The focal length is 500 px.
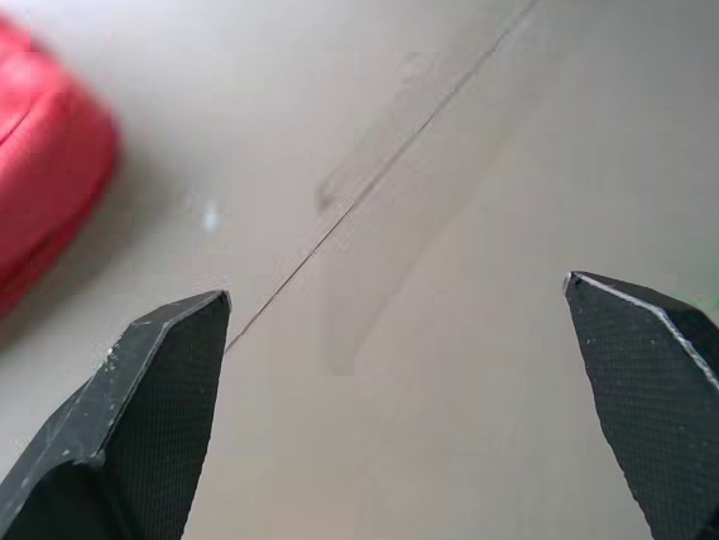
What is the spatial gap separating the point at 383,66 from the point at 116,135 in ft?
0.483

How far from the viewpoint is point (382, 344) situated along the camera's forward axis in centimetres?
19.8

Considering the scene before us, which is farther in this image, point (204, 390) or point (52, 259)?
point (52, 259)

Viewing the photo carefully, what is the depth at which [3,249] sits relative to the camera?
21.9 centimetres

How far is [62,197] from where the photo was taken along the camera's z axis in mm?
233

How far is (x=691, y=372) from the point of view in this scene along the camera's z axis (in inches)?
2.57

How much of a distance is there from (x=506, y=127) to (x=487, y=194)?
4.4 centimetres

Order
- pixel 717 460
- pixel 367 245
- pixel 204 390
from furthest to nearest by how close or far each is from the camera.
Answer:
pixel 367 245 > pixel 204 390 > pixel 717 460

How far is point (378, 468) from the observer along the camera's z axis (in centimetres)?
17.4

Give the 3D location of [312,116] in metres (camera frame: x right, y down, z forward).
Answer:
(-0.024, -0.080, 0.260)

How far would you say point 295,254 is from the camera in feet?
0.724

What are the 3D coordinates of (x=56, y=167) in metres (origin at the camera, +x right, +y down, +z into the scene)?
(-0.141, -0.048, 0.228)

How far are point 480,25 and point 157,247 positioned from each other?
216mm

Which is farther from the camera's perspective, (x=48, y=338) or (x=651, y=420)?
(x=48, y=338)

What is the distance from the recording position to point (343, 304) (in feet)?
0.682

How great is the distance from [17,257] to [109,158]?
0.064 m

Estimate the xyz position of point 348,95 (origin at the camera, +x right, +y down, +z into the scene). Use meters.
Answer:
(-0.006, -0.093, 0.266)

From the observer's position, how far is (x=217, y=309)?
94 mm

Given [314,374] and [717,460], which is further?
[314,374]

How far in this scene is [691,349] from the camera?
66 mm

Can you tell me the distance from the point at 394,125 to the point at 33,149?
168 mm

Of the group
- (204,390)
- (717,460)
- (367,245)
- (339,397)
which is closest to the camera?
(717,460)

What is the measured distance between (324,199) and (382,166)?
1.31 inches
